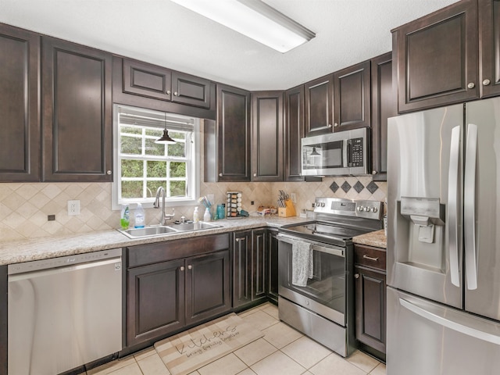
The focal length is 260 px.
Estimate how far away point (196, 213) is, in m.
2.933
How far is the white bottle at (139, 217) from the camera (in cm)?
257.4
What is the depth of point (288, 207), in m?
3.318
